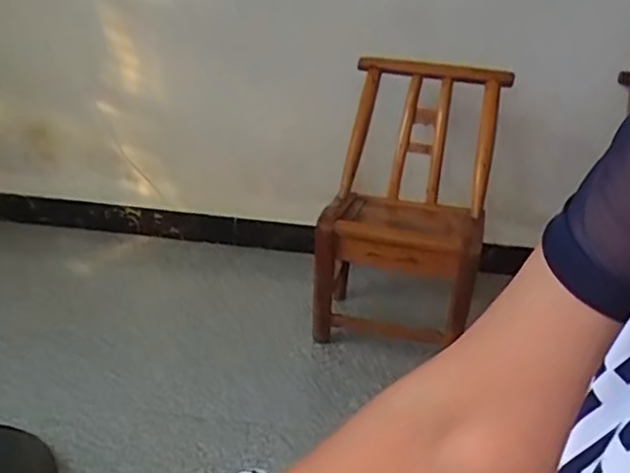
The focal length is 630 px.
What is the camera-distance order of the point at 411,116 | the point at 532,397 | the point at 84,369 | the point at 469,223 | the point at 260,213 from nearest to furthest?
the point at 532,397
the point at 84,369
the point at 469,223
the point at 411,116
the point at 260,213

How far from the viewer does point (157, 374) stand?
54.35 inches

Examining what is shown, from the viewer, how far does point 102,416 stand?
3.917 ft

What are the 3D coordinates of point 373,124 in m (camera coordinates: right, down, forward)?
(0.166, -0.318, 1.785)

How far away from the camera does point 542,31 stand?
5.394 feet

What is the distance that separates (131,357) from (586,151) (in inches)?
54.20

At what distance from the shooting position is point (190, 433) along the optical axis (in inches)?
46.79

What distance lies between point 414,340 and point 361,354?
0.449 ft

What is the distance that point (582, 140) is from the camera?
1.83m

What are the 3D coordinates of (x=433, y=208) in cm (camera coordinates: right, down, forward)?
(31.8, -7.5, 168.4)

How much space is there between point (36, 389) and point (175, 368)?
291 millimetres

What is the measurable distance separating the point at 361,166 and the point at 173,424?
34.08 inches

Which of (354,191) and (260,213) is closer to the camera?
(354,191)

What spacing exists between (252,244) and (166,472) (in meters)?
1.05

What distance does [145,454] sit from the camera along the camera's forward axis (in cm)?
111.4

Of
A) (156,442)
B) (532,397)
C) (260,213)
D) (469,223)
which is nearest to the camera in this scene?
(532,397)

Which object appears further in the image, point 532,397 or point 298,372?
point 298,372

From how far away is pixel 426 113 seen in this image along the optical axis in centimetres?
171.5

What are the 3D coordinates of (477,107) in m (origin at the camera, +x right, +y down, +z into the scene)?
(0.452, -0.359, 1.749)

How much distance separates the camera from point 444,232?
1.54 metres

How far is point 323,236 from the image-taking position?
148.1cm

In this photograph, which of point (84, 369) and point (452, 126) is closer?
point (84, 369)

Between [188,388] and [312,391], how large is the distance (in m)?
0.27
